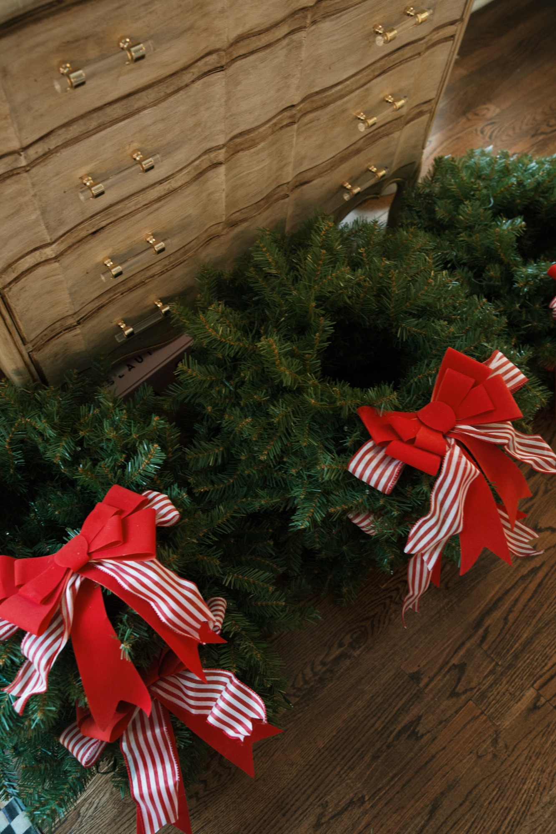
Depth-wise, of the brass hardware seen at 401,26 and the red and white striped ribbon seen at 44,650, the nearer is the red and white striped ribbon.
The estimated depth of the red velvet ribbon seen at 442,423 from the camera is four feet.
